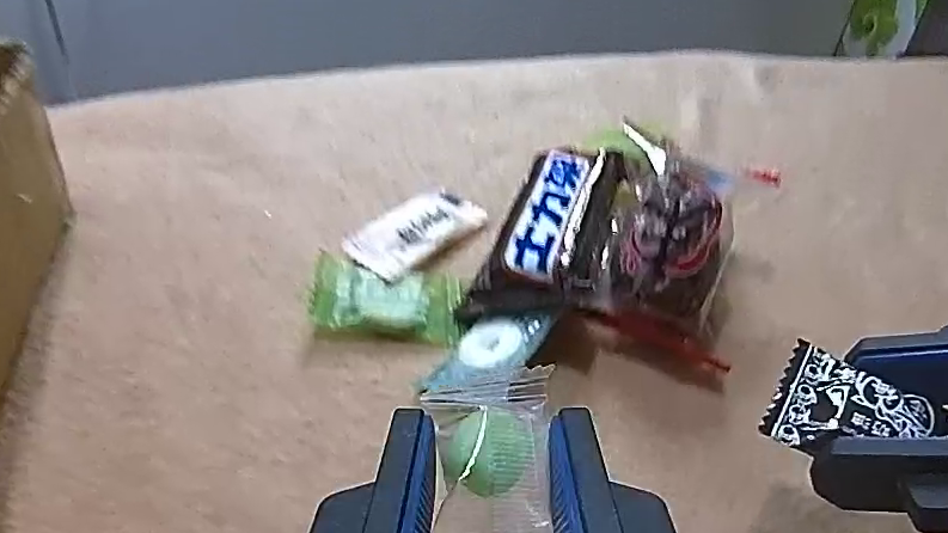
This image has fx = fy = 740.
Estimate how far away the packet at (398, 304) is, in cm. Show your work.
Actual size: about 4.3 cm
Edges: (309, 289), (454, 315)
Apparent size = sqrt((454 - 309)^2 + (315 - 289)^2) = 147 px
Depth = focal length * actual size / apparent size = 740 * 4.3 / 147 = 21.6 cm
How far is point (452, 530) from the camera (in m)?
0.115
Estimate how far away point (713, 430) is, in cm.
19.9
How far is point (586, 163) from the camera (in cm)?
23.7
